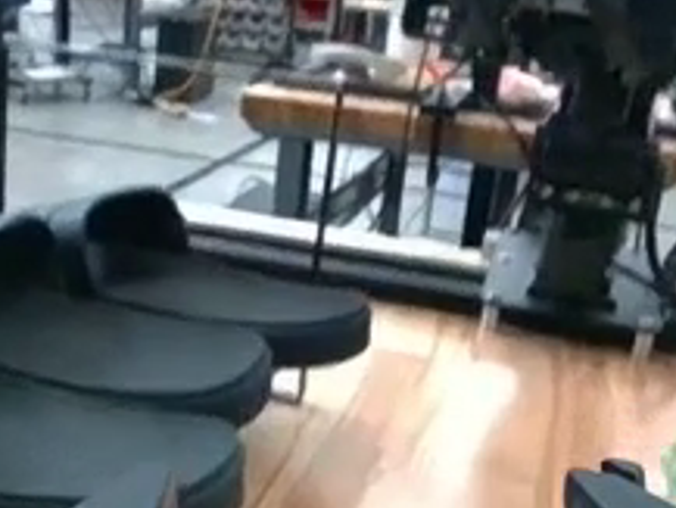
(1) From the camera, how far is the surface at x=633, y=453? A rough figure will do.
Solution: I'd estimate 0.57 meters.
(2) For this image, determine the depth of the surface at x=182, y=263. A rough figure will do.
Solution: 0.56 meters or so.
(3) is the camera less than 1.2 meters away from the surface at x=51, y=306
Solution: yes
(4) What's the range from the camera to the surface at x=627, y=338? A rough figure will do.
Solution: Estimated at 0.73 meters.
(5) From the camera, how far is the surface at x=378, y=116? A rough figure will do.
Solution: Approximately 1.83 meters.
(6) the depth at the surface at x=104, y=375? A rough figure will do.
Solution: The depth is 0.41 meters.
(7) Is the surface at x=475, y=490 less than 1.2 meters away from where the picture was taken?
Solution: yes
